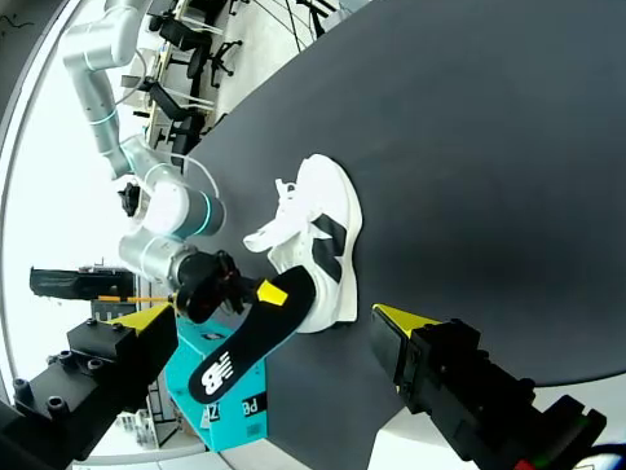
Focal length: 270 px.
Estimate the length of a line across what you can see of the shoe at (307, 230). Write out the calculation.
Real size ~ 24.9 cm
Edges: (277, 180), (357, 310)
Apparent size = sqrt((357 - 277)**2 + (310 - 180)**2) = 153 px
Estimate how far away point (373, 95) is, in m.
0.419
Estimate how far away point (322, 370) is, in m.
0.437
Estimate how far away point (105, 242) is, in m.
2.752
